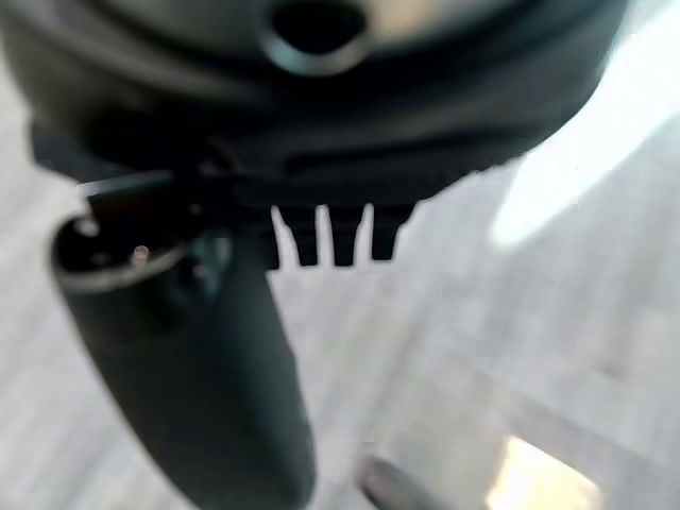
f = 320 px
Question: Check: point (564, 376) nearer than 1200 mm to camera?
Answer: yes

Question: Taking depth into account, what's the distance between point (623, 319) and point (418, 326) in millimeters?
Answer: 331 mm

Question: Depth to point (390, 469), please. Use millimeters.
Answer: 514 mm

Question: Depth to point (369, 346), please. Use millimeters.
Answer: 586 mm

